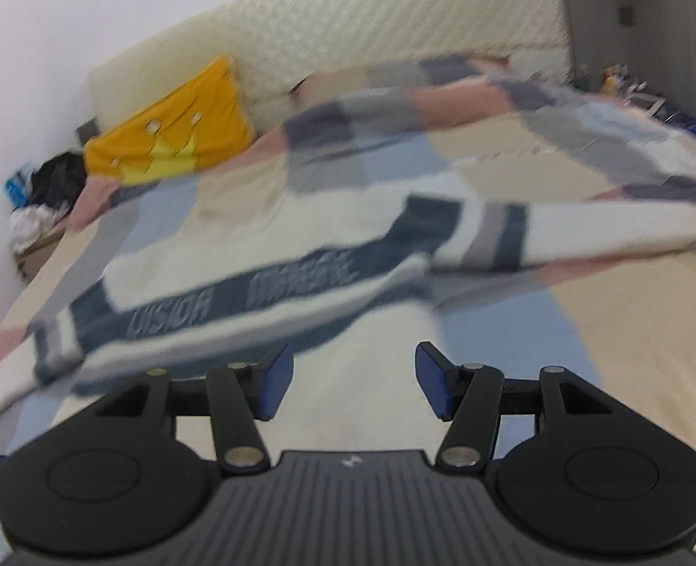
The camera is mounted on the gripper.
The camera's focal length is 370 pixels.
[request] Are the camera and the orange cushion at pixel (173, 128) separated by more than 20 in? Write 1 for yes and 0 for no.
[reply] 1
[request] 14 in — is the bunched patchwork quilt at pixel (448, 103) closer than that to the camera? Write 1 for yes and 0 for no.
[reply] 0
[request] Of the two, the spot at pixel (83, 123) and the spot at pixel (568, 40), which one is farther back?
[reply] The spot at pixel (83, 123)
[request] how far away is the spot at pixel (597, 202) from the camera in this shot
[reply] About 17.0 in
[request] What's the straight distance from the orange cushion at pixel (173, 128) over to the spot at pixel (229, 342)?
[reply] About 35.6 in
